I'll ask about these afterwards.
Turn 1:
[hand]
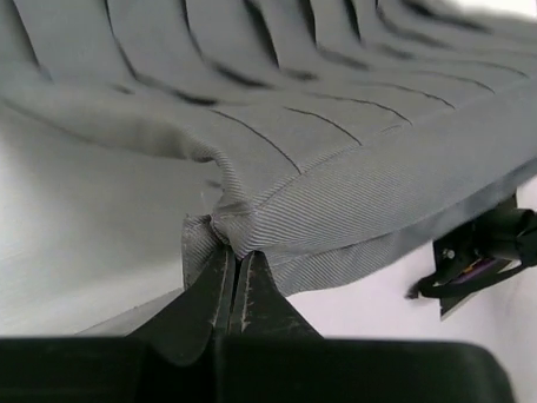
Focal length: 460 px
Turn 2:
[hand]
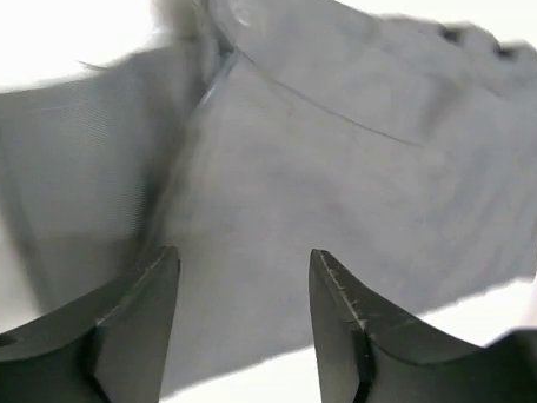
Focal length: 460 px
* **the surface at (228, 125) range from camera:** 193 mm.
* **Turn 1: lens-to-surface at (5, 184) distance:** 273 mm.
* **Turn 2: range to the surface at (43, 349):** 69 mm.
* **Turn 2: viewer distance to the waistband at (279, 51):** 198 mm.
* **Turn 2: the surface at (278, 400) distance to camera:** 314 mm.
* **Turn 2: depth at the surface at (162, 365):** 129 mm.
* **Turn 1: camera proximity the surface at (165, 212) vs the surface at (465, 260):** The surface at (165, 212).
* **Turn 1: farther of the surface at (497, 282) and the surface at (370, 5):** The surface at (497, 282).
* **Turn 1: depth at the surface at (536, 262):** 512 mm.
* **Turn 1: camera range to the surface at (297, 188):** 150 mm.
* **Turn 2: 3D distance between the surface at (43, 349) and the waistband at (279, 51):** 160 mm.
